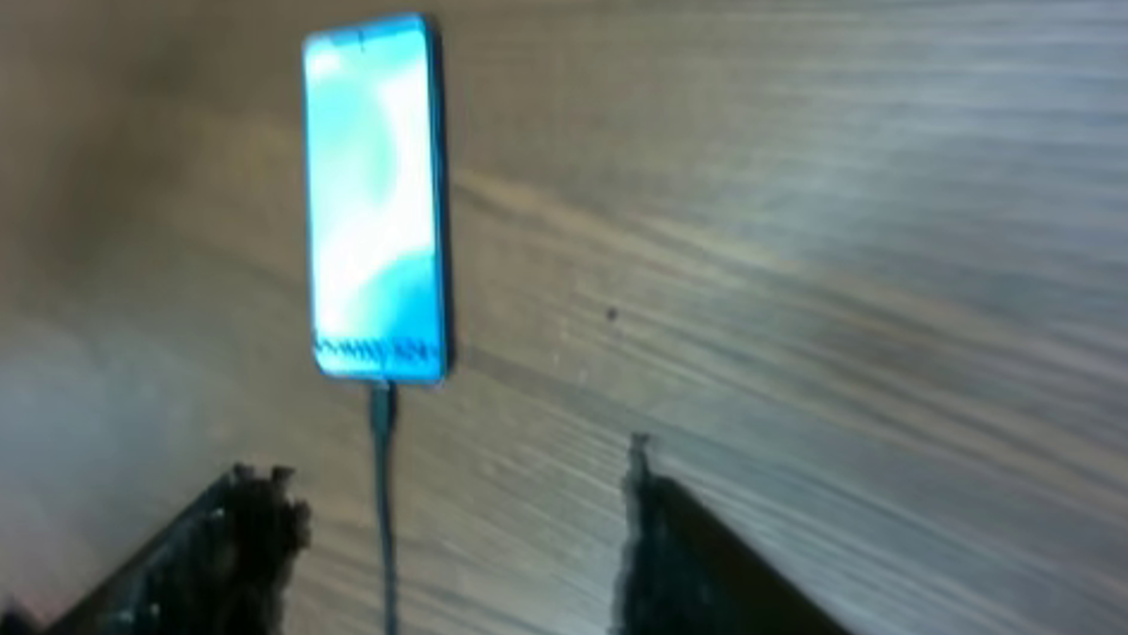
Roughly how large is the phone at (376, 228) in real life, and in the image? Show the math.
True size: about 16.3 cm
Endpoints: (370, 23), (382, 379)
Size in pixels = sqrt((382 - 370)^2 + (379 - 23)^2) = 356 px
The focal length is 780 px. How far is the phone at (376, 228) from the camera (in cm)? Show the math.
Depth = focal length * true size / size in pixels = 780 * 16.3 / 356 = 35.7 cm
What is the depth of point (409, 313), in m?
0.344
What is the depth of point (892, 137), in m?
0.255
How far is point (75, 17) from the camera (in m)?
0.494
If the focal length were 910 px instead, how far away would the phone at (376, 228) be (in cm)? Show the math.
Depth = focal length * true size / size in pixels = 910 * 16.3 / 356 = 41.7 cm
